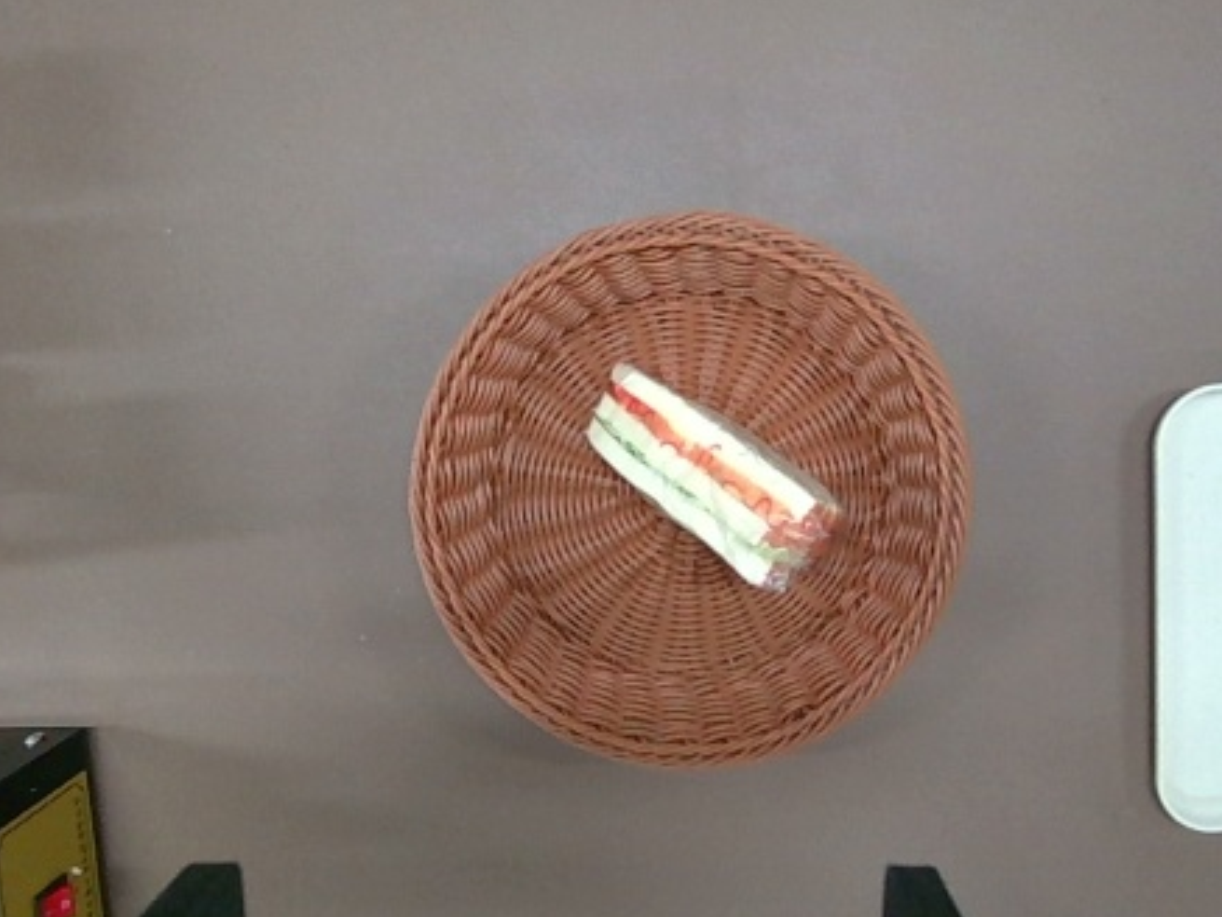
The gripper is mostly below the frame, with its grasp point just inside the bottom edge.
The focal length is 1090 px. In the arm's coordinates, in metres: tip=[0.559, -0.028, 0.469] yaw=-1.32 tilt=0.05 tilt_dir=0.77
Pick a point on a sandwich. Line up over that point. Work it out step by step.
Sandwich: pixel (711, 476)
Spot straight below the gripper: (647, 525)
Offset right in the picture ≈ 0.034 m
Offset up in the picture ≈ 0.034 m
Picture right, in the arm's axes = (cos(yaw), sin(yaw)) = (cos(-1.32), sin(-1.32)) = (0.248, -0.969)
Picture up, in the arm's axes = (-sin(yaw), cos(yaw)) = (0.969, 0.248)
Move = offset right × picture right + offset up × picture up = 0.034 × (0.248, -0.969) + 0.034 × (0.969, 0.248) = (0.041, -0.025) m
New position = tip + move = (0.559, -0.028) + (0.041, -0.025) = (0.600, -0.053) m
Distance to move = √(0.041² + (-0.025)²) = 0.048 m
Already lined up (within 0.02 m)? 0.048 ≥ 0.02, so no
